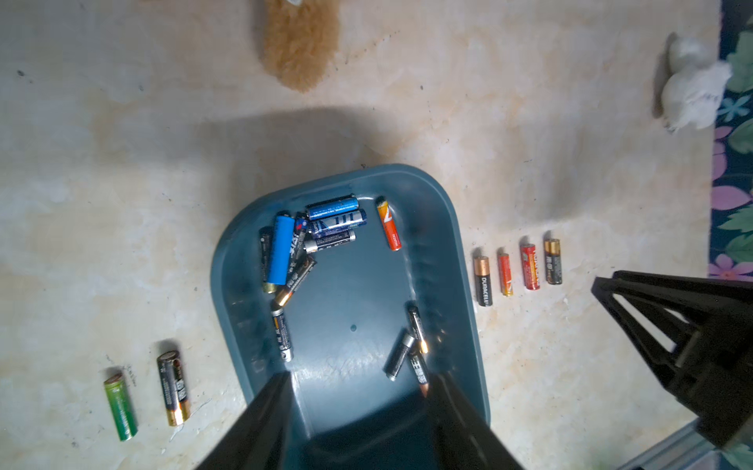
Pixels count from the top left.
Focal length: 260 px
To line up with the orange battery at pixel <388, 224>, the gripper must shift right.
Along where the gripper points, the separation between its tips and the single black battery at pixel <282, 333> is 3.7 inches.
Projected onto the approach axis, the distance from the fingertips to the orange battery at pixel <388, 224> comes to 5.9 inches.
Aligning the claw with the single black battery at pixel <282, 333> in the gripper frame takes 2.7 inches to the left and 2.9 inches down.
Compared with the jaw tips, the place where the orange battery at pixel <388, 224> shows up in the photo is higher.
